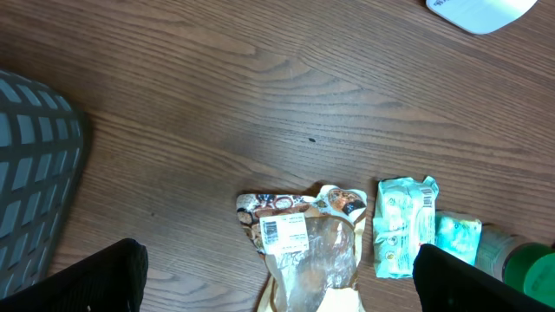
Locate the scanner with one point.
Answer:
(477, 10)

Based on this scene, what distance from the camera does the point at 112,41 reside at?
0.988 feet

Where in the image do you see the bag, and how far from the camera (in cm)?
(313, 255), 31.0 cm

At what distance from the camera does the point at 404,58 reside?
0.334 m

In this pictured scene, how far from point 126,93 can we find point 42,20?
0.359 ft

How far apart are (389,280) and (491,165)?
199mm

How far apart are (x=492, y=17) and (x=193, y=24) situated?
32.2 centimetres

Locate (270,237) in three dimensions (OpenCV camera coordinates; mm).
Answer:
(-9, 87, 303)

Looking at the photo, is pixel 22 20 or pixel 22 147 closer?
pixel 22 147

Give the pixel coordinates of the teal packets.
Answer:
(403, 226)

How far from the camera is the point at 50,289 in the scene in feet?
0.201

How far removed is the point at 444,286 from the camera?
7.9cm

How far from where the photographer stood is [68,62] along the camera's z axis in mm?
300

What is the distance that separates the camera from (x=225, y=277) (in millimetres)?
345

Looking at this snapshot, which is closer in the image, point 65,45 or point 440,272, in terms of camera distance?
point 440,272

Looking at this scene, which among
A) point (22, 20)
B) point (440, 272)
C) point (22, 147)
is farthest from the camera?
point (22, 20)

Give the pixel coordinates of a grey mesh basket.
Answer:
(35, 173)

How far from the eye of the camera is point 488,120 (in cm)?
35.3

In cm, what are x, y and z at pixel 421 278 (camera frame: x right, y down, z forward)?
(4.7, 4.0, 9.2)

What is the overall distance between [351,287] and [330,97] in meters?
0.223

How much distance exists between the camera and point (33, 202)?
22.1 cm
